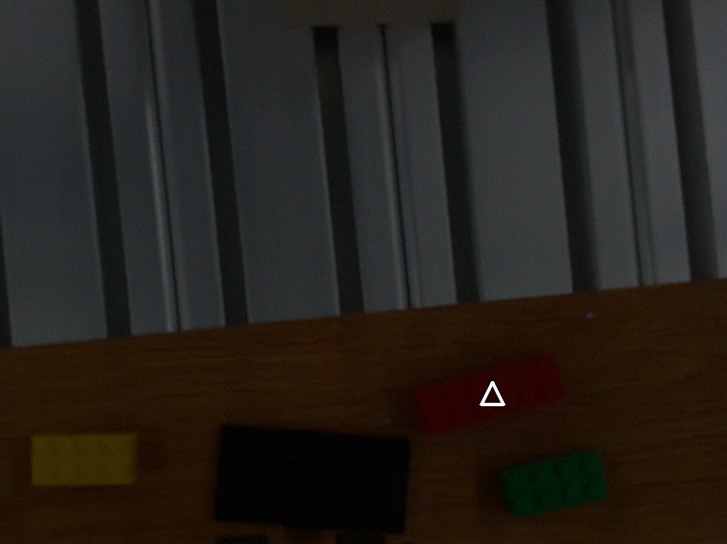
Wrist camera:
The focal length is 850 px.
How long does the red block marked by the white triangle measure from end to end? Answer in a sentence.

The physical length of the red block marked by the white triangle comes to roughly 4.8 cm.

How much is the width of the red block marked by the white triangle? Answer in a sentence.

The physical width of the red block marked by the white triangle comes out to 1.6 cm.

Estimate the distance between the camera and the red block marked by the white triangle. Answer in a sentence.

From where the picture was taken, the red block marked by the white triangle is about 27.9 cm away.

